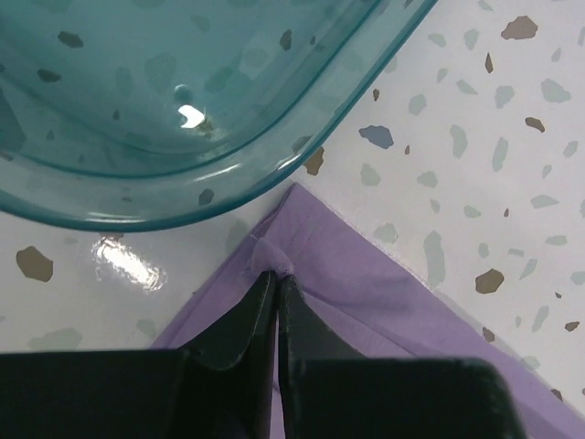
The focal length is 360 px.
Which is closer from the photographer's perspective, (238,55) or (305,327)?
(305,327)

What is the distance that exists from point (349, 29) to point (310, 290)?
140 mm

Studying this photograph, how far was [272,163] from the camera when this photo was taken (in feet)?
0.342

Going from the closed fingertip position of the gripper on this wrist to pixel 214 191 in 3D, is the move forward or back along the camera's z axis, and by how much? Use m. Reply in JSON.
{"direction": "back", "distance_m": 0.045}

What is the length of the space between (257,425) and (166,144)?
0.146 meters

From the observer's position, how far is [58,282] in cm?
17.6

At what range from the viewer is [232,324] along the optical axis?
0.297 feet

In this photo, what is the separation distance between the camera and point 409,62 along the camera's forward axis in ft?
0.629

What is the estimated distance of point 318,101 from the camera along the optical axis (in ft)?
0.344

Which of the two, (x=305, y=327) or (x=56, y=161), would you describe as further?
(x=56, y=161)

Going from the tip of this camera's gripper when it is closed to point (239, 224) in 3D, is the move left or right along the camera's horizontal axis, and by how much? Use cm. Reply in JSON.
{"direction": "left", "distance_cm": 2.3}

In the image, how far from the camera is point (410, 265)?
0.203 metres

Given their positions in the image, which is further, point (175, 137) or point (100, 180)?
point (175, 137)

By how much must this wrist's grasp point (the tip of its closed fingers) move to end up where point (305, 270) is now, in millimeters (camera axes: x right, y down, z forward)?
(12, 1, 45)

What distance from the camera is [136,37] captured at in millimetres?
170

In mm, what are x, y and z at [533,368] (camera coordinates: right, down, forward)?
(147, 91, 221)

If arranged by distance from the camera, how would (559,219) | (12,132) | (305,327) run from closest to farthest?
(305,327), (12,132), (559,219)

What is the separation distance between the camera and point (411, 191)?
0.652 ft

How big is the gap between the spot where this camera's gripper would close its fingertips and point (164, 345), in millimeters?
82

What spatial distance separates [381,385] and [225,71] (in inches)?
6.99

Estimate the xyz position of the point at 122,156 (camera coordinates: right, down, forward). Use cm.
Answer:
(-8.7, -3.2, 17.4)

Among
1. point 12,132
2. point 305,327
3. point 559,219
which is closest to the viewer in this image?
point 305,327

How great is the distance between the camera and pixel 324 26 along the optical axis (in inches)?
7.21

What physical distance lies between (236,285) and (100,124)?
10.4 cm

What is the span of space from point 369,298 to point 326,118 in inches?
4.92

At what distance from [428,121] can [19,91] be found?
0.205 metres

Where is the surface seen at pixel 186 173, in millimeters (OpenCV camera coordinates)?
(-32, -14, 102)
